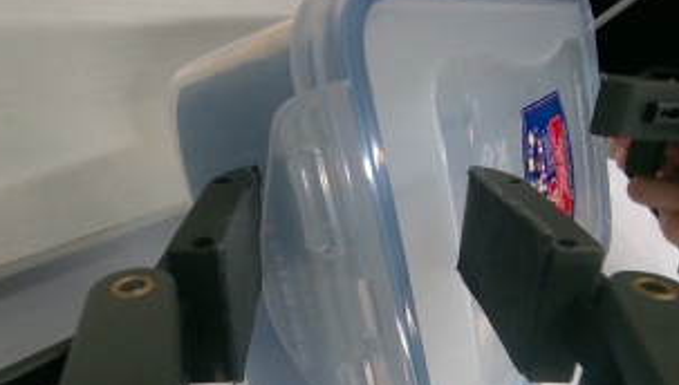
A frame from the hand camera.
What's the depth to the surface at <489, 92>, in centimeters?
Its depth is about 15.3 centimeters.
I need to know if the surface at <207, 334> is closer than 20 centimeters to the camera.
Yes
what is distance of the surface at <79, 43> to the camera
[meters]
The surface at <79, 43> sits about 0.159 meters away.
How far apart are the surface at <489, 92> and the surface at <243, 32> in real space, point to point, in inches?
4.5 inches or so.
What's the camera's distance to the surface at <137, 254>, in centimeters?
Around 15.0 centimeters.
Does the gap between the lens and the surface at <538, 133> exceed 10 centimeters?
Yes
